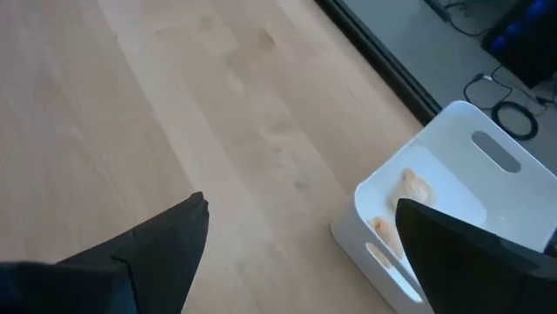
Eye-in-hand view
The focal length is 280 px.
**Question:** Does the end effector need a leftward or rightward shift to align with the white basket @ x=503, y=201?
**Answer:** right

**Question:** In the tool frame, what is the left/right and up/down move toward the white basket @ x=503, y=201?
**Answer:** right 23.7 cm, then down 9.7 cm

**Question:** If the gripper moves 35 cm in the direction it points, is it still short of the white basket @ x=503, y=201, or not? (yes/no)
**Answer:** no

